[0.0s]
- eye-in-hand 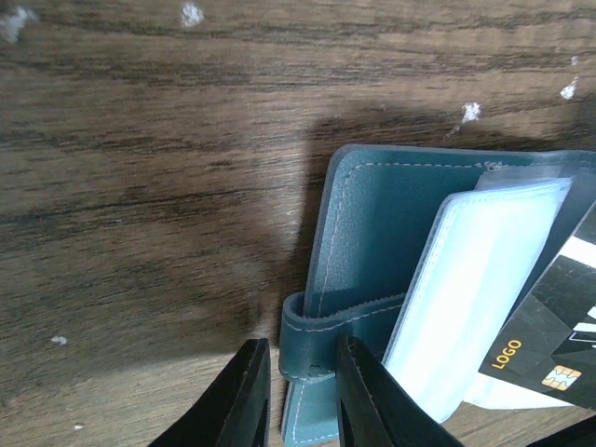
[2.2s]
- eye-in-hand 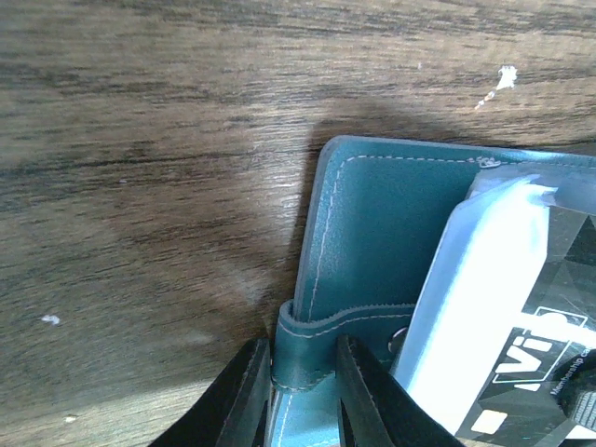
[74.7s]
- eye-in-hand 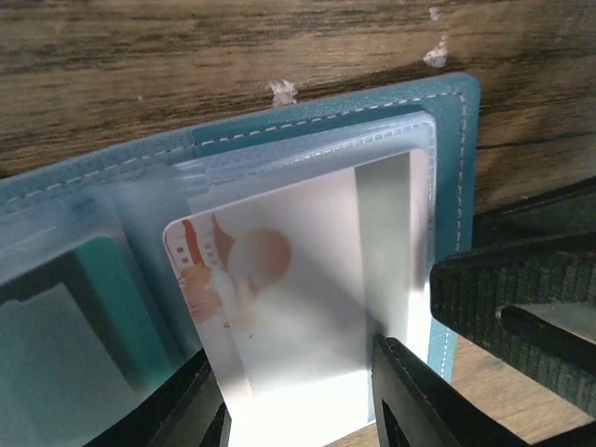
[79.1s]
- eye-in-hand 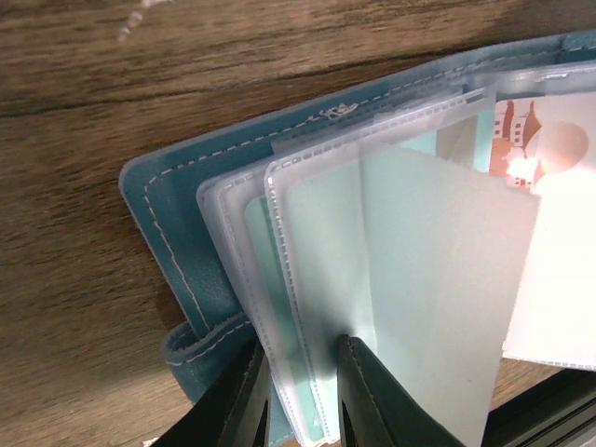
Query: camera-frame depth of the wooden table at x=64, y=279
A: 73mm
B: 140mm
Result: A
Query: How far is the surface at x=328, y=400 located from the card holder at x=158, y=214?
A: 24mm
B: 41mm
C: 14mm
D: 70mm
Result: D
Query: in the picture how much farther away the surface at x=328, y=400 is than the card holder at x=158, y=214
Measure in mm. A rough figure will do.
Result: 31mm
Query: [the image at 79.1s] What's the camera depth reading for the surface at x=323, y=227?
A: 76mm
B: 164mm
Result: A
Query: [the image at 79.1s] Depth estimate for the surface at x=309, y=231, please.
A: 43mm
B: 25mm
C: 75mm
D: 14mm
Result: C
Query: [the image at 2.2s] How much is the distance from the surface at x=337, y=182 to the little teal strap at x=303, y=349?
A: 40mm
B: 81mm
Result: A
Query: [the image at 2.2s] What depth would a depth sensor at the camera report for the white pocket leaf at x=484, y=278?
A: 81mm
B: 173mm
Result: A
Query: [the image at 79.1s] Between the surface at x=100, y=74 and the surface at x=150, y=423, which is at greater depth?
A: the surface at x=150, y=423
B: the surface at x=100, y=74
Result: A
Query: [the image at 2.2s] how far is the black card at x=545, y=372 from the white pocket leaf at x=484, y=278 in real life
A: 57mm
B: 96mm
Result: A
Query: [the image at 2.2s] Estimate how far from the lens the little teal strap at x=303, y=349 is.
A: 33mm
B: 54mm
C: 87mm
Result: C
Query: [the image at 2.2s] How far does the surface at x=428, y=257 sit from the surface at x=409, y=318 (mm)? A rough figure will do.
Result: 17mm
